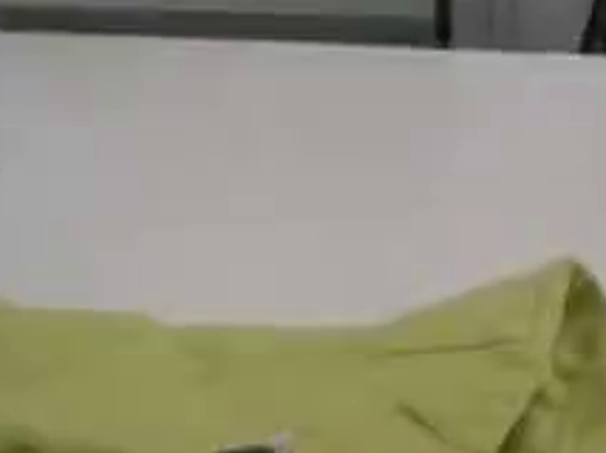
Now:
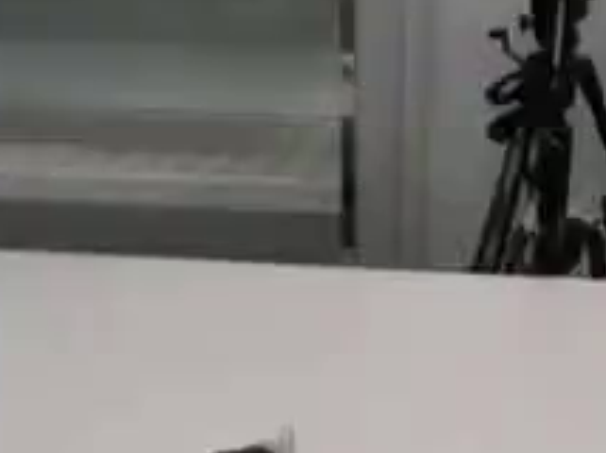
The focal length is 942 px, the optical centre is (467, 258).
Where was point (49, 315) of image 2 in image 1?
[139, 95]
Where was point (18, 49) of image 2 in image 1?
out of view
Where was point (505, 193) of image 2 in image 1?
out of view
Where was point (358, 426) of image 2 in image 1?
[474, 197]
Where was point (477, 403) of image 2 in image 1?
[603, 178]
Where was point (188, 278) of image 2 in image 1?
[282, 62]
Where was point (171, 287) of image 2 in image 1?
[264, 70]
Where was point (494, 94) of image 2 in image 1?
out of view
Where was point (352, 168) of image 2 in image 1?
out of view
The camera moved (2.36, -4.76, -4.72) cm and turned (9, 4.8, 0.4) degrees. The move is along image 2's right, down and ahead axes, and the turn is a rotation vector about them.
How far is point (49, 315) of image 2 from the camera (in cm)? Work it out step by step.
Match in image 1: (139, 95)
Lens distortion: small
With the camera's turn undone = (139, 95) rotated by (-9, -4.8, -0.4) degrees = (52, 244)
Disparity in y = 244 - 315 = -71 px
Pixels from centre = 244 - 258 = -14 px
Depth = (focal length * move down - pixels from centre * move ahead) / disparity = (942 * (-4.76) - (-14) * (-4.72)) / (-71) = (-4483.92 - 66.08) / (-71) = -4550 / (-71) = 64.1 cm
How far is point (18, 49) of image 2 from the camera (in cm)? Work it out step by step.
Match in image 1: out of view, so can't triangulate
Depth: about 154.1 cm
